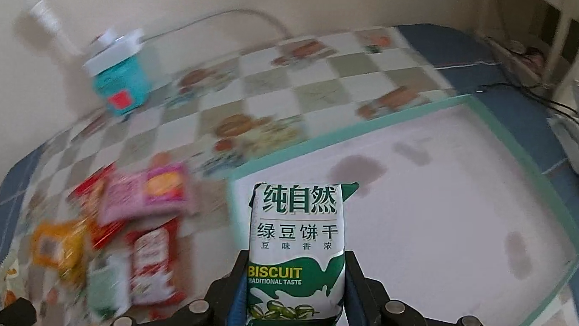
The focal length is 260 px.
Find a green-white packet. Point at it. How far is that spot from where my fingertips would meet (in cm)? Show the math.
Where the fingertips would meet: at (295, 260), depth ≈ 12.9 cm
Green-white packet: at (297, 240), depth ≈ 10.5 cm
Ahead = object depth − fingertip depth = 10.5 − 12.9 = -2.4 cm
Right of the fingertips ≈ 0.0 cm
Down from the fingertips ≈ -1.5 cm
Total distance = √(ahead² + right² + down²) = √((-2.4)² + 0.0² + (-1.5)²) = 2.8 cm
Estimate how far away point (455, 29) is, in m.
0.407
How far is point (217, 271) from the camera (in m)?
0.209
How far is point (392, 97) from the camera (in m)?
0.294
